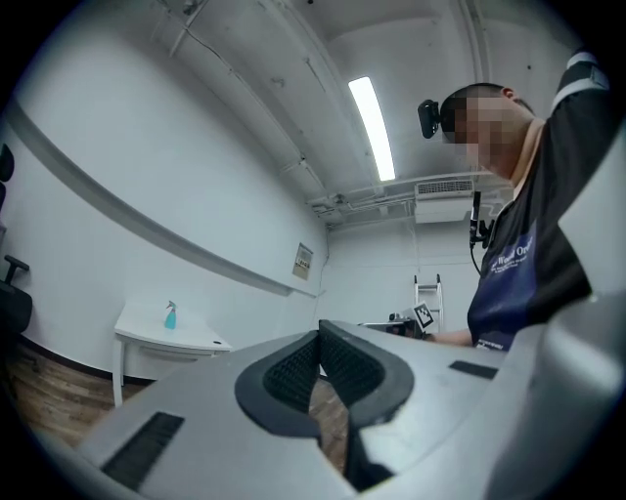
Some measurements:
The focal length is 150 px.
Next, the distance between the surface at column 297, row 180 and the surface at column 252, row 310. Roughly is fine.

2.0 m

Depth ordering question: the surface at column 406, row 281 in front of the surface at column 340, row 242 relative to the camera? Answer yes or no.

yes

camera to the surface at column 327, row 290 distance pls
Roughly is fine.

2.7 m

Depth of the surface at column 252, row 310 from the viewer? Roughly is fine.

1.7 m

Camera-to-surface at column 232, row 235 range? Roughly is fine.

1.4 m

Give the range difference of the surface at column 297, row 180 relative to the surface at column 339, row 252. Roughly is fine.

-0.7 m

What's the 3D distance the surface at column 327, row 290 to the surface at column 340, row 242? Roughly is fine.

1.0 m

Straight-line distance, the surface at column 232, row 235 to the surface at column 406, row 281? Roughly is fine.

2.5 m

